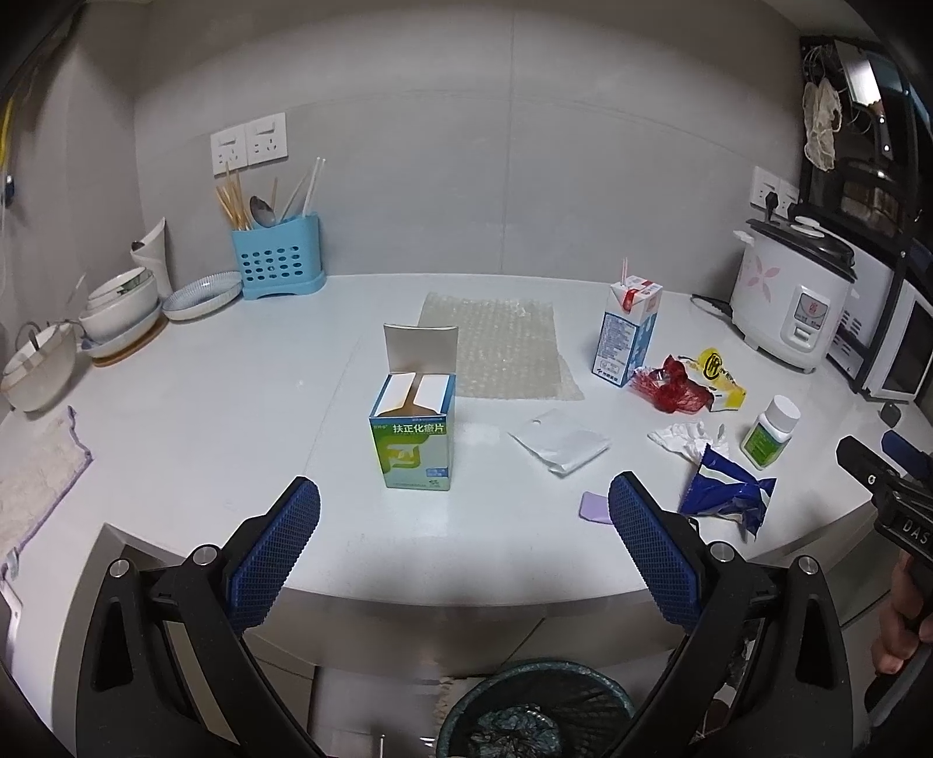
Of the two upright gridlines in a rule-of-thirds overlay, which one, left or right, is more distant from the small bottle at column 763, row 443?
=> Left.
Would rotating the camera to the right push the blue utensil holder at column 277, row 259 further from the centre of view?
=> Yes.
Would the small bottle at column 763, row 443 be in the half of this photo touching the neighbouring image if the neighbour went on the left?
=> No.
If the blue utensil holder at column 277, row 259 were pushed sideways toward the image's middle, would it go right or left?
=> Right.
